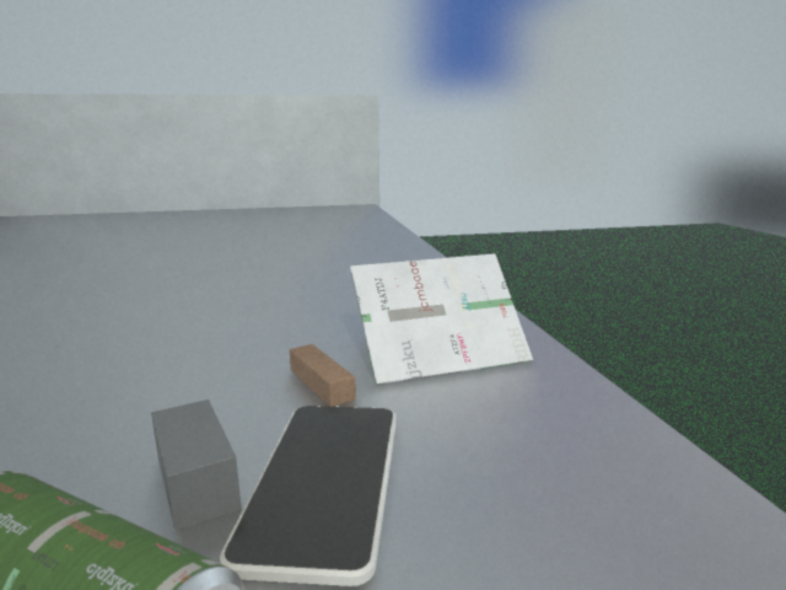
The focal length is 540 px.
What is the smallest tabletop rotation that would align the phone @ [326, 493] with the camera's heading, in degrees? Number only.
5
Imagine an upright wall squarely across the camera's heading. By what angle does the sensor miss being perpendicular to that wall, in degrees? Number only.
73
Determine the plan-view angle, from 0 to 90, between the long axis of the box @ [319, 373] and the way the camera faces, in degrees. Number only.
32
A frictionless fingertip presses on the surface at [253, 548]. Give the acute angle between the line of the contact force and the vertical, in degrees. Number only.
0
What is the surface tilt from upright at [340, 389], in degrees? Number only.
0
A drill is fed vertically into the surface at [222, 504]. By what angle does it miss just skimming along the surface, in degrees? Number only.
0
